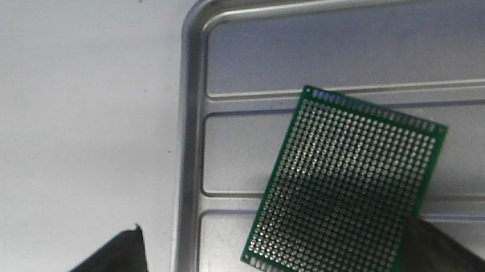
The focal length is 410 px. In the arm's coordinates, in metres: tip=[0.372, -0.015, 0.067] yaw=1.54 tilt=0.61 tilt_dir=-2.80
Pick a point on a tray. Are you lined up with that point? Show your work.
Tray: at (194, 160)
Spot straight below the gripper: (307, 246)
Offset right in the image ≈ -0.051 m
Offset up in the image ≈ 0.039 m
Image right, in the arm's axes = (cos(yaw), sin(yaw)) = (cos(1.54), sin(1.54)) = (0.031, 1.000)
Image up, in the arm's axes = (-sin(yaw), cos(yaw)) = (-1.000, 0.031)
Move = offset right × image right + offset up × image up = -0.051 × (0.031, 1.000) + 0.039 × (-1.000, 0.031) = (-0.041, -0.050) m
Goal = tip + move = (0.372, -0.015) + (-0.041, -0.050) = (0.331, -0.065) m
Distance to move = √((-0.041)² + (-0.050)²) = 0.065 m
Lined up (within 0.02 m)? 0.065 ≥ 0.02, so no
